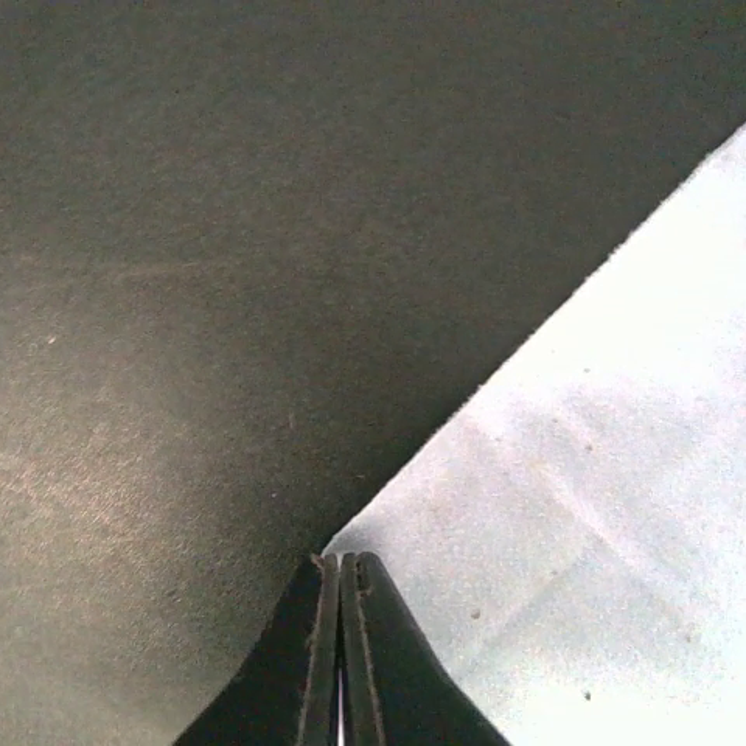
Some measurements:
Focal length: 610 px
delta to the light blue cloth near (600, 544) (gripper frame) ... right by 40 mm, up by 7 mm, forward by 2 mm
